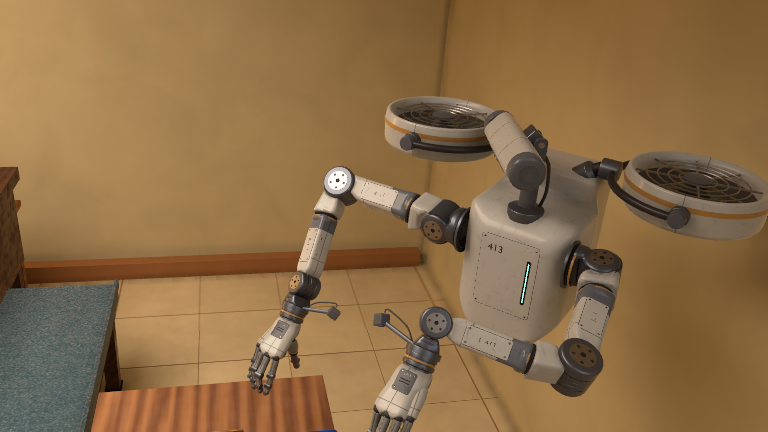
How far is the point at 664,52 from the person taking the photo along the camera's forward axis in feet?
6.47

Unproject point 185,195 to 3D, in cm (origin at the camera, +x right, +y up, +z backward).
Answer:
(-109.9, 11.3, -390.5)

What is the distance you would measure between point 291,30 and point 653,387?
8.175 feet

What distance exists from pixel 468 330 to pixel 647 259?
1055 mm

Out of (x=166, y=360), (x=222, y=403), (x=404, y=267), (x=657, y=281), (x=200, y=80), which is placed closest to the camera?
(x=222, y=403)

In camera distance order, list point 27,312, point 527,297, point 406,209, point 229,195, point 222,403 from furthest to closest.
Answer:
point 229,195 → point 27,312 → point 222,403 → point 406,209 → point 527,297

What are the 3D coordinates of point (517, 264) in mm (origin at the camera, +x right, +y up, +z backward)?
(286, -104, -1509)

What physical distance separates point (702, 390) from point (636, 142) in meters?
0.73

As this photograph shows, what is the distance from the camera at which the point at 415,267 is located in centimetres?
428.3

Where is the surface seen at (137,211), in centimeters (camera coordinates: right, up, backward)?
(-135.8, 2.5, -388.5)

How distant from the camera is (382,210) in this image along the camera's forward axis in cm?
166.5

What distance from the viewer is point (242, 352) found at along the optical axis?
340.5 cm

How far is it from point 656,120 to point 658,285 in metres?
0.47

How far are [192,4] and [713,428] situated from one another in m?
2.92

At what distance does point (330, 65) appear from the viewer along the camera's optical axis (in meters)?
3.76

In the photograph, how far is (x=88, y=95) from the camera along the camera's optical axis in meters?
3.56

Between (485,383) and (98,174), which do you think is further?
(98,174)

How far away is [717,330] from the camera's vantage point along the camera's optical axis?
1792mm

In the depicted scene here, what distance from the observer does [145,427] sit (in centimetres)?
177.4

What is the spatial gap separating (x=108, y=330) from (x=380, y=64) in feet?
6.52

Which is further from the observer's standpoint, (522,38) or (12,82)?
(12,82)

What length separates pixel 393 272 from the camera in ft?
13.81

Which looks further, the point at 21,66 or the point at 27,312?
the point at 21,66
